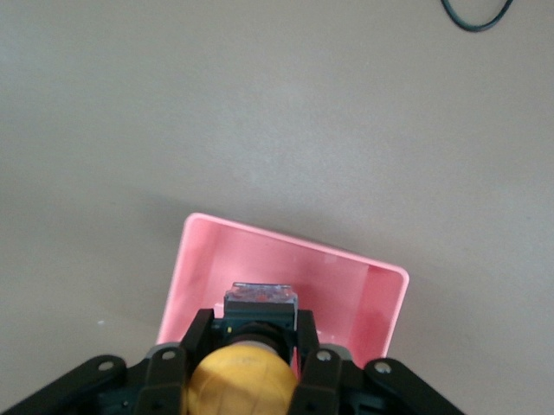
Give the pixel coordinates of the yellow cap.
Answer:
(241, 382)

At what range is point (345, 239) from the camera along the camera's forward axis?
10.91 inches

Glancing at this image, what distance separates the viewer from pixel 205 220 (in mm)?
221

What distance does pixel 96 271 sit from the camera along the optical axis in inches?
11.48

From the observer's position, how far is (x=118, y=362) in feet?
0.367

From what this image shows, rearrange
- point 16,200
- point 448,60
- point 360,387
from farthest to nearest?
point 16,200
point 448,60
point 360,387

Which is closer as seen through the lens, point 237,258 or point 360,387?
point 360,387

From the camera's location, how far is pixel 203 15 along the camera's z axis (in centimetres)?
27.5

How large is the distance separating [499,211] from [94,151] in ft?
1.119

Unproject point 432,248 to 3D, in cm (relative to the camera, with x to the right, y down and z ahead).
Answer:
(12.5, 3.3, 27.3)

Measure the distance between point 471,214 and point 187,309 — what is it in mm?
236

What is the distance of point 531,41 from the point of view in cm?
25.9

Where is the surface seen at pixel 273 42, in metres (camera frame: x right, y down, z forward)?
(-0.004, -0.136, 0.272)

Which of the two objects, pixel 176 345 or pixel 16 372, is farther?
pixel 16 372

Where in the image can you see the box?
(346, 285)

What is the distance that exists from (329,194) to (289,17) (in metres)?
0.147

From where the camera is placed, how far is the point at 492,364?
0.275 m

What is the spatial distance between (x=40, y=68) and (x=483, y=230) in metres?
0.396

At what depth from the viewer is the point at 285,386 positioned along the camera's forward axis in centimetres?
11.0
